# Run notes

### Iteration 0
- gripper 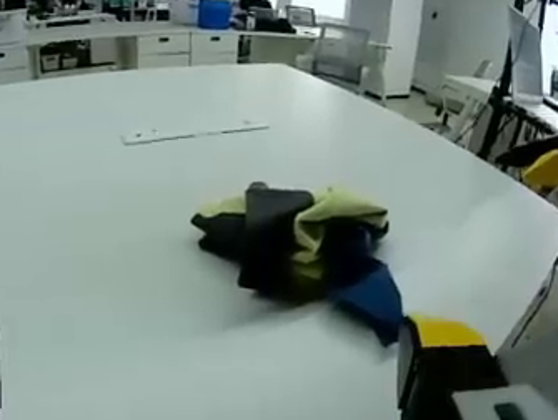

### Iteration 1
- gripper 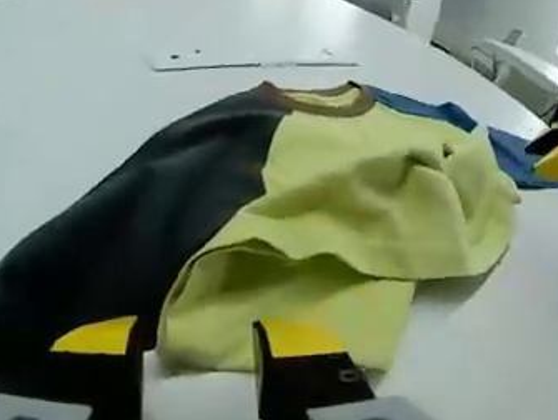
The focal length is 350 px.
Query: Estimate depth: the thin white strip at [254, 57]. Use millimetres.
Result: about 397 mm
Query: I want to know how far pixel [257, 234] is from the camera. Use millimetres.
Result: about 160 mm
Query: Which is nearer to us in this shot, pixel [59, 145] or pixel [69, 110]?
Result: pixel [59, 145]
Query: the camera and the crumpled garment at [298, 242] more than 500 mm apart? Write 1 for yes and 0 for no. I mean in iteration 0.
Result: 0
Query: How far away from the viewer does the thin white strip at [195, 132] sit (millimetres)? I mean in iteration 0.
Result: about 634 mm
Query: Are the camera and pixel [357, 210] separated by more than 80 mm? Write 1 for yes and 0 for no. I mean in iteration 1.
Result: 1
